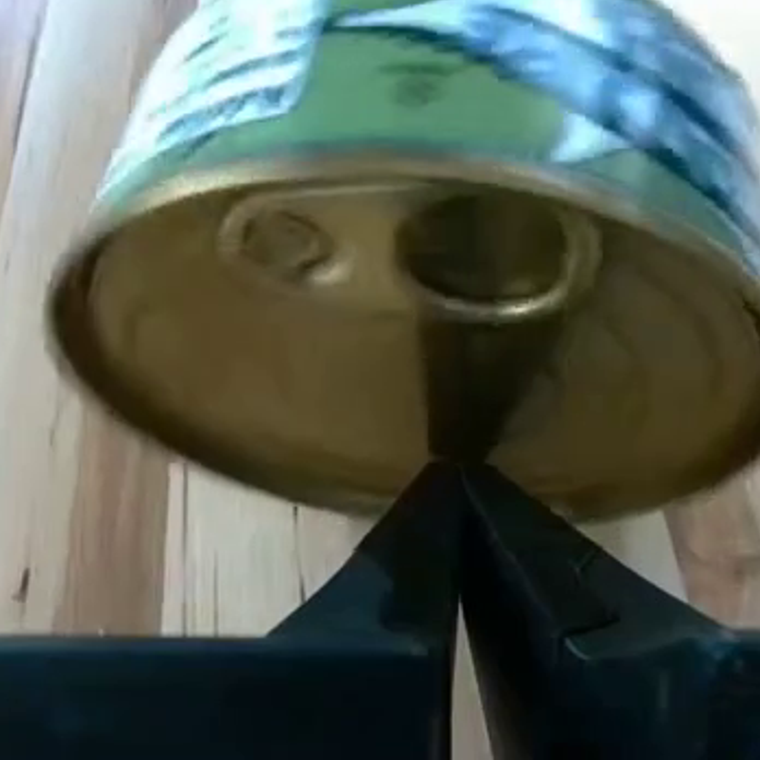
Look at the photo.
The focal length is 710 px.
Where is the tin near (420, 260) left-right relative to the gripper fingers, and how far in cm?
left: 0.7
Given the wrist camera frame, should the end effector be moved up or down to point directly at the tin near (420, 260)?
up
